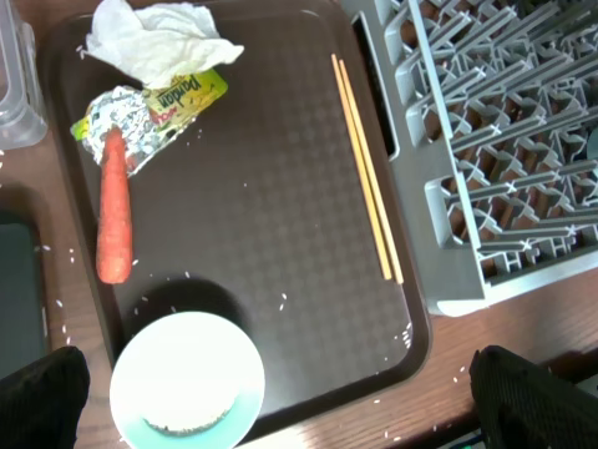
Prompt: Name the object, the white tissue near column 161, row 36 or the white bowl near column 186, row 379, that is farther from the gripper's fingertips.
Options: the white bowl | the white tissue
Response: the white tissue

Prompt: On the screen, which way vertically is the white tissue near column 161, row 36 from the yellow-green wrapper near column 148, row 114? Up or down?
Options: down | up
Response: up

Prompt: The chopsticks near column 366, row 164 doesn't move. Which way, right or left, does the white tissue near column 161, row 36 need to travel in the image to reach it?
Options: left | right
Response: right

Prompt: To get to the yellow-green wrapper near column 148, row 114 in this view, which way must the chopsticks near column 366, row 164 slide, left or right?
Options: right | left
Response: left

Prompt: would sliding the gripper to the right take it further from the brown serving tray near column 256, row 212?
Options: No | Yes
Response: Yes

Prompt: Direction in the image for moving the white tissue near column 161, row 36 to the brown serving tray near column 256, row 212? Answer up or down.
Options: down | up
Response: down

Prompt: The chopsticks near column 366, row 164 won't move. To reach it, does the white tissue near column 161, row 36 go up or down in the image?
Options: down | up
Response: down

